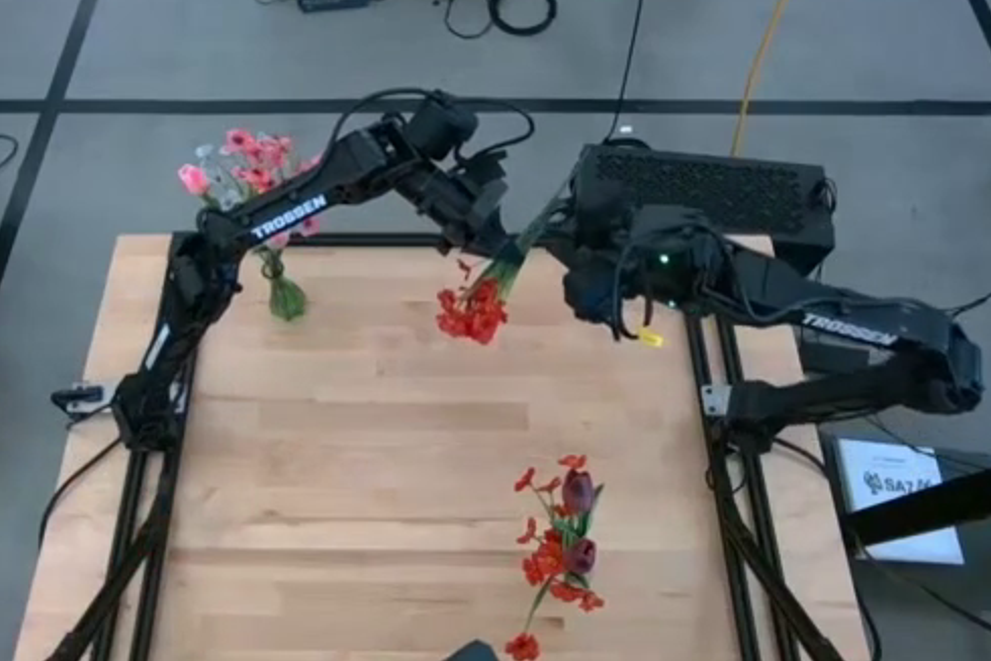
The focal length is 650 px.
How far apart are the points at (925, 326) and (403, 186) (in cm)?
57.7
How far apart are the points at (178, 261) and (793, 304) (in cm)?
68.1
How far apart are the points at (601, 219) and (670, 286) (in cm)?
10.4
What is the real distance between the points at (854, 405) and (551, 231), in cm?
42.6
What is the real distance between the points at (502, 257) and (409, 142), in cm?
18.4
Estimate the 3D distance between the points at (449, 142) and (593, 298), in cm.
24.8
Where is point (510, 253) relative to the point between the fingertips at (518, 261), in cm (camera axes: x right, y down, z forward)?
-1.2, -0.9, -1.2
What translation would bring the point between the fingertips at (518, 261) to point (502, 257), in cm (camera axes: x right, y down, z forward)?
-2.2, -0.4, -1.2
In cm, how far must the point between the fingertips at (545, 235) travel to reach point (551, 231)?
2.7
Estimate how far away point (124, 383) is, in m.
0.917
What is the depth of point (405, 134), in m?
0.757
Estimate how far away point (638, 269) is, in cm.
71.8
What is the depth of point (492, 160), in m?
0.811
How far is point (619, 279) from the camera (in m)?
0.732
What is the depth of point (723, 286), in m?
0.673
